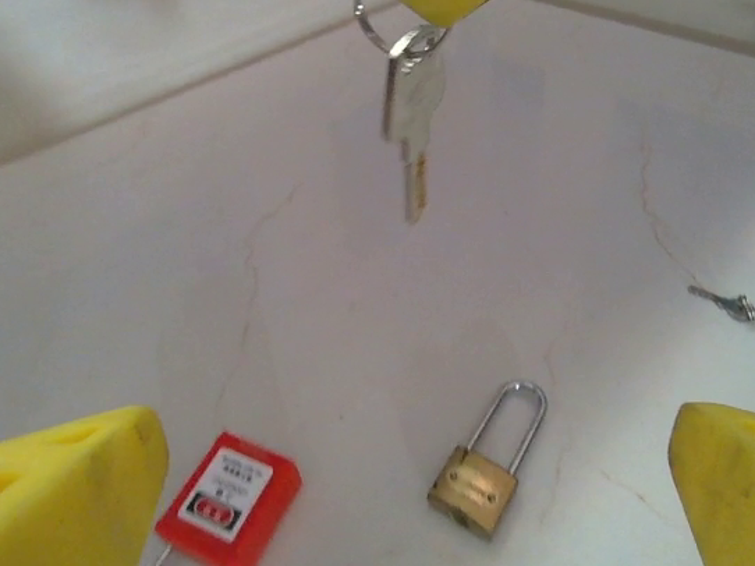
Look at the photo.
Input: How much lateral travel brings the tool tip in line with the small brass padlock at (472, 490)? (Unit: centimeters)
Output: Estimate: 2.4 cm right.
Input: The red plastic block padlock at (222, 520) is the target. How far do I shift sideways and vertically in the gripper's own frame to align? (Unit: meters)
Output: Move the gripper 0.074 m left and 0.121 m down.
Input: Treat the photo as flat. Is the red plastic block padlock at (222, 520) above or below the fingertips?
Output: The red plastic block padlock at (222, 520) appears below the fingertips in the photo.
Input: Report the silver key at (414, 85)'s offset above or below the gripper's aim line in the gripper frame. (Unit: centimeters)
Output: The up/down offset of the silver key at (414, 85) from the tool axis, in gripper coordinates, is 5.0 cm up.
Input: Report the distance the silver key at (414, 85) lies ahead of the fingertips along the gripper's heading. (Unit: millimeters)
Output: Close to 46 mm.
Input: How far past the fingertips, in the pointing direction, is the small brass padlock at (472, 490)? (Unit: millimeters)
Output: Around 85 mm forward.
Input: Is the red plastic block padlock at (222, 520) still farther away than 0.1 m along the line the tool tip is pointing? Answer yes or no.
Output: No.
